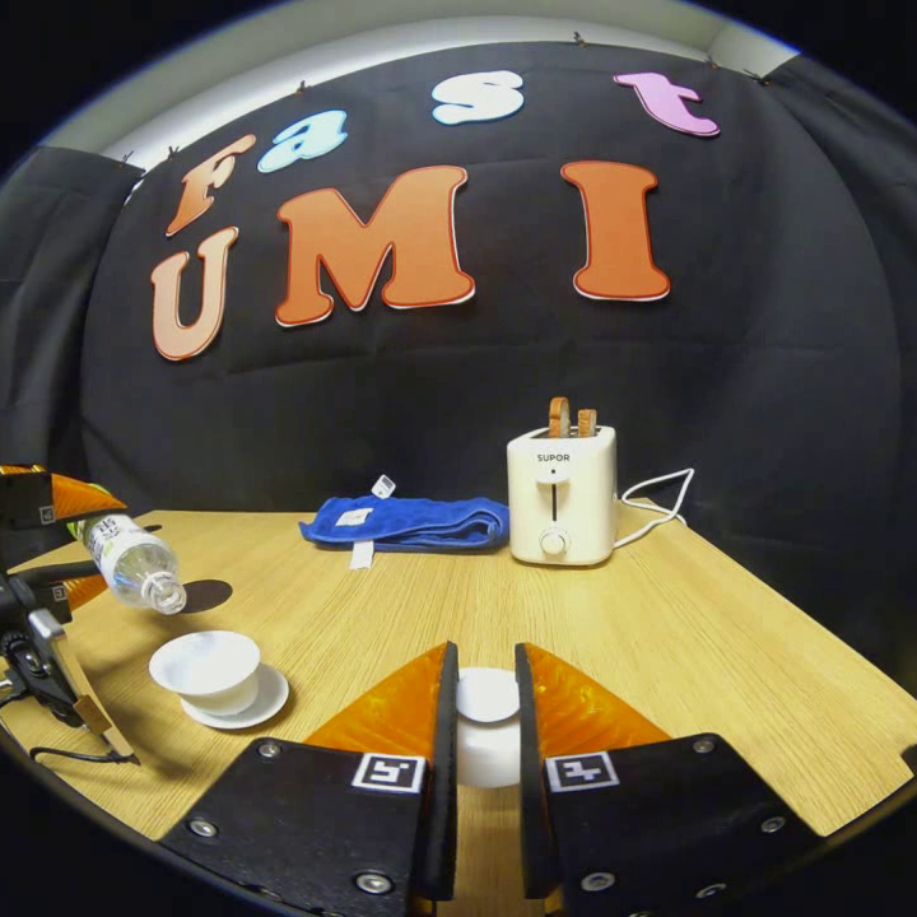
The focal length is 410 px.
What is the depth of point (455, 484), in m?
0.705
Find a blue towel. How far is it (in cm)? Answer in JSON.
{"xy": [401, 524], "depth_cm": 58.5}
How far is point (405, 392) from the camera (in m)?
0.670
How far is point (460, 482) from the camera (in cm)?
70.3
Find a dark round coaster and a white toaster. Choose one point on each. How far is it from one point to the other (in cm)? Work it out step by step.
Dark round coaster: pixel (208, 590), depth ≈ 41.1 cm
White toaster: pixel (559, 466), depth ≈ 43.4 cm
Offset in the image plane ≈ 46.4 cm
Depth offset = 43.4 - 41.1 = 2.3 cm
Straight-line distance = √(offset in the image plane² + depth offset²) = √(46.4² + 2.3²) = 46.5 cm
